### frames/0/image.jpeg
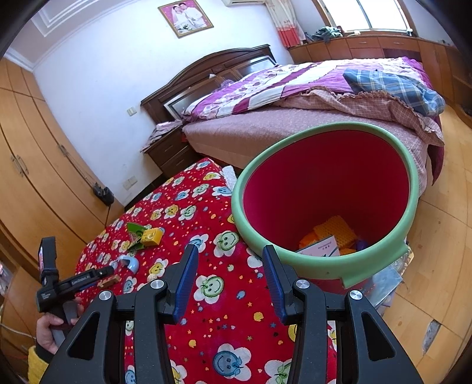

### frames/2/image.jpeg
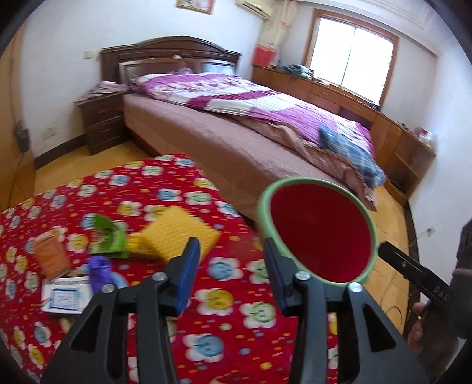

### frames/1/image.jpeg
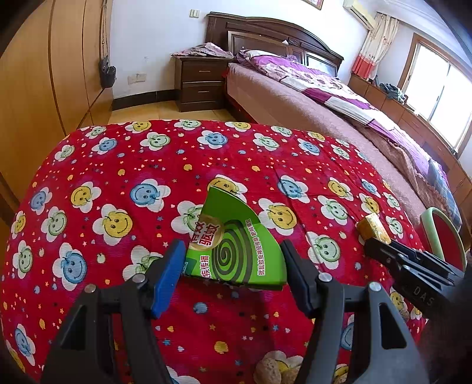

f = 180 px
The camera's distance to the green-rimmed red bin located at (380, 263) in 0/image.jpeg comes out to 113 millimetres.
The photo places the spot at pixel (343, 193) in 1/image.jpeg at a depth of 200 millimetres.
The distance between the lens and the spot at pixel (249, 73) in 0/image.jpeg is 2037 millimetres.
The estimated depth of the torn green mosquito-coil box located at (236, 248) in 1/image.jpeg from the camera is 114 millimetres.
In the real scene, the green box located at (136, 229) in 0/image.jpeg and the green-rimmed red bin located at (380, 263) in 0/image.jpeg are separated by 398 millimetres, point to point.
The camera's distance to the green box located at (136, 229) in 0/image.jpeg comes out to 338 millimetres.
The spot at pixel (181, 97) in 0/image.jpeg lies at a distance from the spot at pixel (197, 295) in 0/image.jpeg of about 2122 millimetres.
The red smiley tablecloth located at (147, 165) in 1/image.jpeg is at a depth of 176 millimetres.
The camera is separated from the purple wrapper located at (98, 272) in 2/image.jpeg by 141 millimetres.
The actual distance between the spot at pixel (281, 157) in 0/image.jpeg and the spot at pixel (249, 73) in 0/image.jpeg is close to 2431 millimetres.
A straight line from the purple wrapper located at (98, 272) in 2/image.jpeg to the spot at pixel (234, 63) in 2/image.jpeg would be 3083 millimetres long.
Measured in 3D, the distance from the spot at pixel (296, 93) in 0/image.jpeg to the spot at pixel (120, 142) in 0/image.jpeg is 1844 millimetres.
